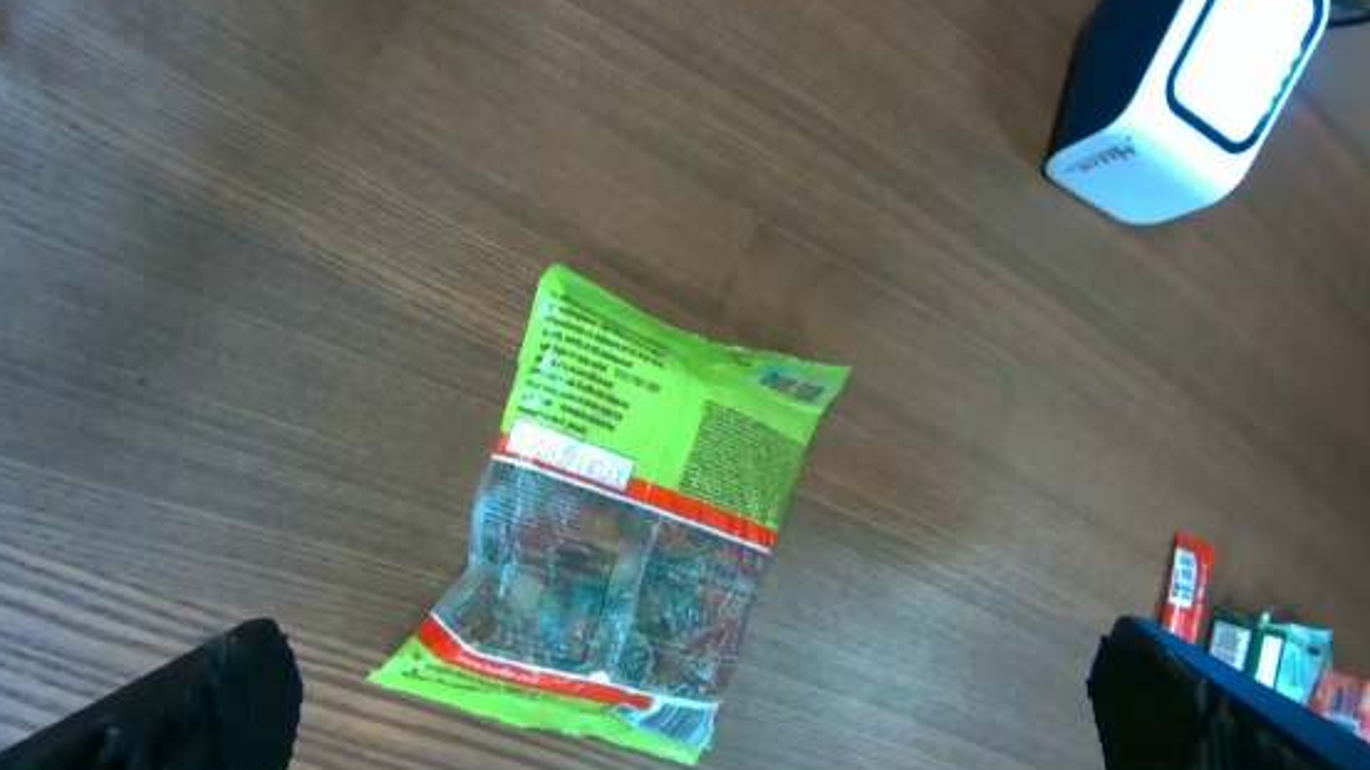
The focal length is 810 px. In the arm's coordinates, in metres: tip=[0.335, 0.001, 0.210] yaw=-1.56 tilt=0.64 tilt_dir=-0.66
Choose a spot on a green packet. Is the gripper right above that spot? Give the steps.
Green packet: at (575, 640)
Where the gripper would land: (446, 482)
Offset right in the picture ≈ 0.042 m
Offset up in the picture ≈ -0.055 m
Picture right, in the arm's axes = (cos(yaw), sin(yaw)) = (cos(-1.56), sin(-1.56)) = (0.011, -1.000)
Picture up, in the arm's axes = (-sin(yaw), cos(yaw)) = (1.000, 0.011)
Move = offset right * picture right + offset up * picture up = 0.042 * (0.011, -1.000) + (-0.055) * (1.000, 0.011) = (-0.055, -0.043) m
Target = tip + move = (0.335, 0.001) + (-0.055, -0.043) = (0.280, -0.042) m
Length of the move = sqrt((-0.055)^2 + (-0.043)^2) = 0.070 m
Lined up (within 0.02 m)? 0.070 >= 0.02, so no
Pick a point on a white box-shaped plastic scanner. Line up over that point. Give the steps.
White box-shaped plastic scanner: at (1207, 25)
Where the gripper would land: (446, 482)
Offset right in the picture ≈ 0.326 m
Offset up in the picture ≈ 0.207 m
Picture right, in the arm's axes = (cos(yaw), sin(yaw)) = (cos(-1.56), sin(-1.56)) = (0.011, -1.000)
Picture up, in the arm's axes = (-sin(yaw), cos(yaw)) = (1.000, 0.011)
Move = offset right * picture right + offset up * picture up = 0.326 * (0.011, -1.000) + 0.207 * (1.000, 0.011) = (0.211, -0.324) m
Target = tip + move = (0.335, 0.001) + (0.211, -0.324) = (0.546, -0.323) m
Length of the move = sqrt(0.211^2 + (-0.324)^2) = 0.387 m
Lined up already (within 0.02 m)? 0.387 >= 0.02, so no
